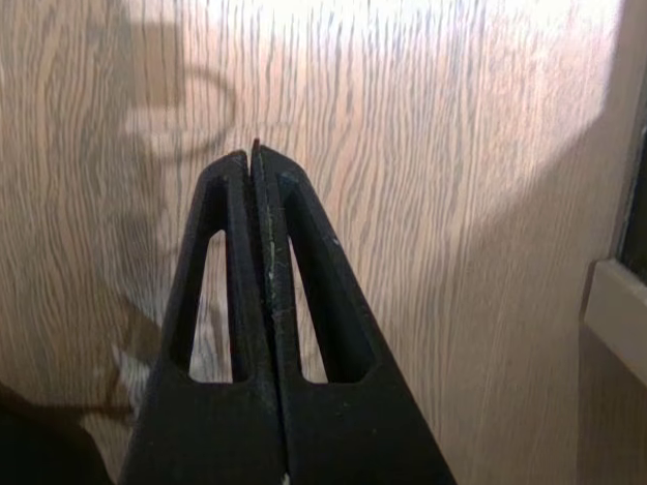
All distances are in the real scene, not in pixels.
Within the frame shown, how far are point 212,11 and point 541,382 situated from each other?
408 mm

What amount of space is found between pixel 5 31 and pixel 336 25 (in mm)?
234

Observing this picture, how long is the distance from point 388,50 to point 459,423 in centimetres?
32.9

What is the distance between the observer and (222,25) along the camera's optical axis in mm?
457

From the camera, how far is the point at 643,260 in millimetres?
536

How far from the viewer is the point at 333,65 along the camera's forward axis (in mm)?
484

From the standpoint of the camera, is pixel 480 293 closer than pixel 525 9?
No

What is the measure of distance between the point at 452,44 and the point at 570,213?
16.4 centimetres

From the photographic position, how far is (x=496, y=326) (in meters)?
0.584

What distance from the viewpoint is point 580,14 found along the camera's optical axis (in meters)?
0.495

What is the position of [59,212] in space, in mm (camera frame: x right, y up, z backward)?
(-204, 23, -492)

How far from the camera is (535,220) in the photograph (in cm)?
55.0

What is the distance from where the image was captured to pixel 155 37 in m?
0.452

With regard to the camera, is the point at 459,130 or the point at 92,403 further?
the point at 92,403

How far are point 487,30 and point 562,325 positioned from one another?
0.251 meters

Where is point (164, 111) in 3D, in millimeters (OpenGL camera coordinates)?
(-117, 97, -475)

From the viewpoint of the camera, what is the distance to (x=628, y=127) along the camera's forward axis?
0.533 meters

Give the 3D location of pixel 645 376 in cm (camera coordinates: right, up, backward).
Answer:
(21.7, -9.1, -51.6)

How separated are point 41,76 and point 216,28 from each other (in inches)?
5.14

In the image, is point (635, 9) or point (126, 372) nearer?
point (635, 9)

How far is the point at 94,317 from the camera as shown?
534mm
